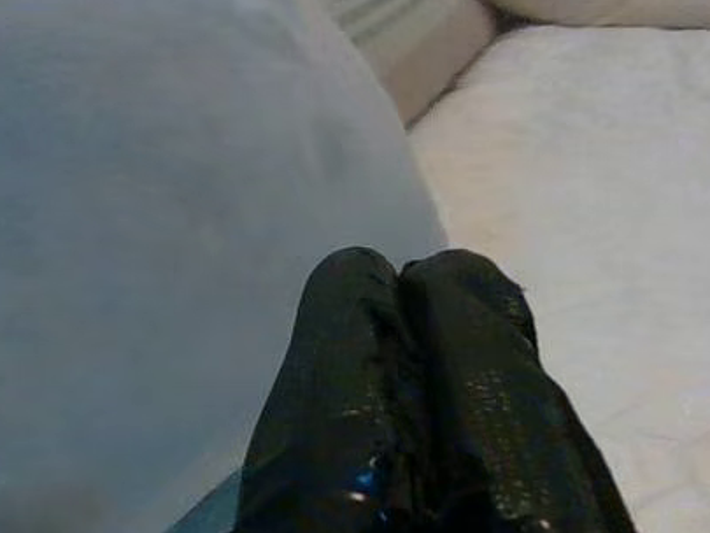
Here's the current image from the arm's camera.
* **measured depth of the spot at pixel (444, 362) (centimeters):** 7.1
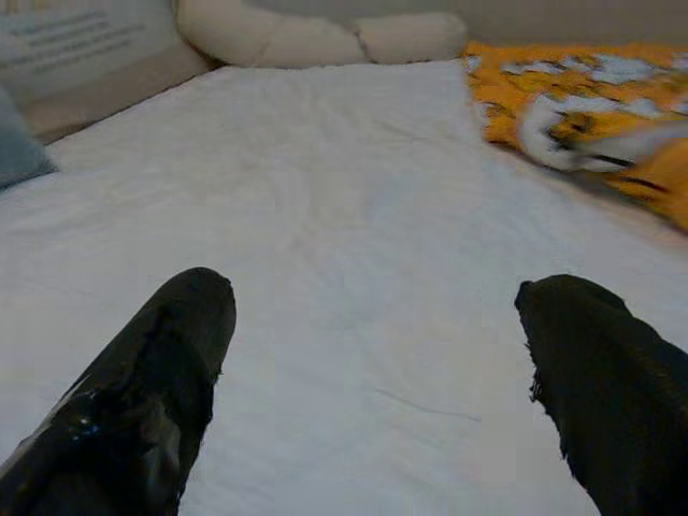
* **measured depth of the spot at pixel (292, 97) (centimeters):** 92.9
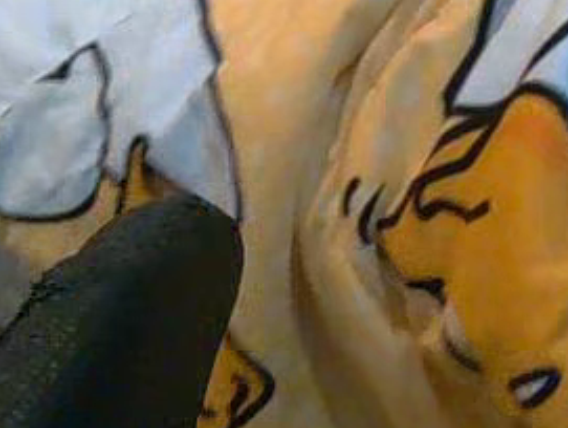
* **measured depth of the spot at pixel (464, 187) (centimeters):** 32.7
